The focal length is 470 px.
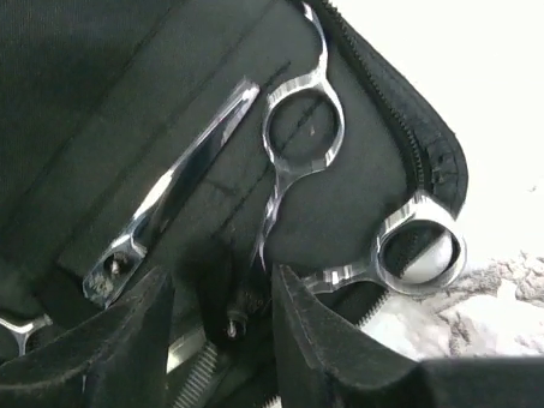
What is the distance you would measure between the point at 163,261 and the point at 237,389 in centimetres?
5.5

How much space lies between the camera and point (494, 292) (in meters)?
0.155

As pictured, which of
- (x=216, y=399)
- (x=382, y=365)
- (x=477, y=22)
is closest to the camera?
(x=382, y=365)

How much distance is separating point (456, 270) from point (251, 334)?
7.0cm

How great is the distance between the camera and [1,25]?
0.133m

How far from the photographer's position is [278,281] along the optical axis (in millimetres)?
127

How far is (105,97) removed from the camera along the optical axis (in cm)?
14.4

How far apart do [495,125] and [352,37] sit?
0.164 ft

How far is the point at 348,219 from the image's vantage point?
0.148 metres

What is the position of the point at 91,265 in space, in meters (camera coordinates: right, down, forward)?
(-0.059, 0.020, 0.150)

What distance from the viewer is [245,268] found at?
15.1 centimetres

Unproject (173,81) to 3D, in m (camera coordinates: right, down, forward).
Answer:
(-0.030, -0.037, 0.143)

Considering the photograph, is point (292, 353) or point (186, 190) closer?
point (292, 353)

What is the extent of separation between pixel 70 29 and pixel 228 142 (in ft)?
0.190

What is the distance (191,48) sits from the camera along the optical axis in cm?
14.1

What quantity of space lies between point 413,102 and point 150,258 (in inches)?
3.69

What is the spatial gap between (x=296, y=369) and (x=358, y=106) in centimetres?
8.6

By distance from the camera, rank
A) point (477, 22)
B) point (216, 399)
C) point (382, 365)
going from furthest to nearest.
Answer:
point (216, 399), point (477, 22), point (382, 365)

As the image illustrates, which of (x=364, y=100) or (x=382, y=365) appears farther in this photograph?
(x=364, y=100)

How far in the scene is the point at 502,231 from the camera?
0.495ft

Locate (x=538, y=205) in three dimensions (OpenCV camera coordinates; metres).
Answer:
(0.081, 0.001, 0.148)

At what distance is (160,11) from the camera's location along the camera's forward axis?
0.140 m
